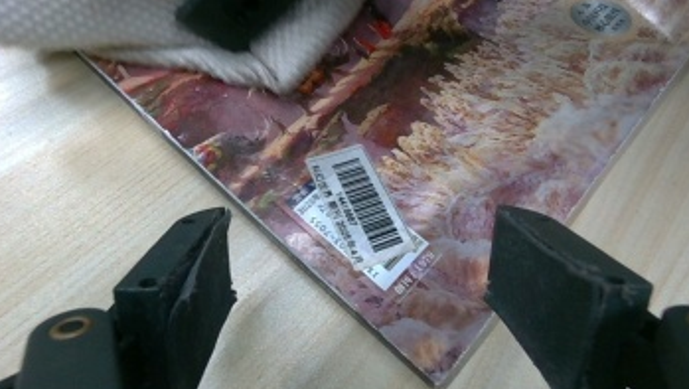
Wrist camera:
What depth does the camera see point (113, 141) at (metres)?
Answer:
0.143 m
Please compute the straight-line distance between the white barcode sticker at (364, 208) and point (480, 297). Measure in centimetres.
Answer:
4.1 cm
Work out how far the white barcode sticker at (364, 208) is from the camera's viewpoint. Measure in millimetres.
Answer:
129 mm
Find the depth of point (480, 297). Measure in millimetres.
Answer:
119 mm
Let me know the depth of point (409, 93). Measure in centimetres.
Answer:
15.3 cm
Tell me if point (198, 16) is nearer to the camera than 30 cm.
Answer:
Yep
